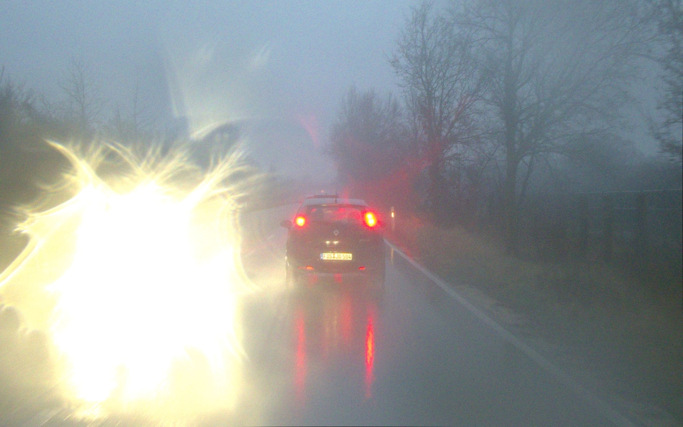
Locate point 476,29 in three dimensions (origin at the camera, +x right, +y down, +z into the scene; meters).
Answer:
(3.80, -4.95, 33.81)

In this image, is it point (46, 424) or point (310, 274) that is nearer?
point (46, 424)

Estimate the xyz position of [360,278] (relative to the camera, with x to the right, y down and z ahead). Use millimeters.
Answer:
(329, 1078, 19163)

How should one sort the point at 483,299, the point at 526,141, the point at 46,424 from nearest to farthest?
the point at 46,424 < the point at 483,299 < the point at 526,141

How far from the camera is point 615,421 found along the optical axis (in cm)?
857

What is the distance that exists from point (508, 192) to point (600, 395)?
2569 cm

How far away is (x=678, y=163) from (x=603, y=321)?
6.02 m

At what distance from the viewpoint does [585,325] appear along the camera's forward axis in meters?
14.6

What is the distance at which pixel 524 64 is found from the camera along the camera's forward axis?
3443 cm

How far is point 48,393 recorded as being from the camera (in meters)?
9.25

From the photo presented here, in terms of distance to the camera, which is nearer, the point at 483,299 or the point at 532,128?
the point at 483,299

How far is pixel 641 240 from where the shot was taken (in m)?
24.4

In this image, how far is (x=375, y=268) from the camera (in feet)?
63.3

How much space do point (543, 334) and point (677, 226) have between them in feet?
20.9

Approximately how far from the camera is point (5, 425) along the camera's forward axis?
25.5 ft

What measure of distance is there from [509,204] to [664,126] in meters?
14.0

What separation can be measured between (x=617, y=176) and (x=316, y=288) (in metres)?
15.2

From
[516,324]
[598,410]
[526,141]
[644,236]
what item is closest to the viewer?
[598,410]

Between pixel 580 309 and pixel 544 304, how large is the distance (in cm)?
140

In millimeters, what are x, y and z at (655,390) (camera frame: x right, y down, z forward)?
(2458, 1400, 9489)

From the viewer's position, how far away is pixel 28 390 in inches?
365

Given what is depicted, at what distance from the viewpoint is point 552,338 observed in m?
13.3

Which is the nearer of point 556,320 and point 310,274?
point 556,320
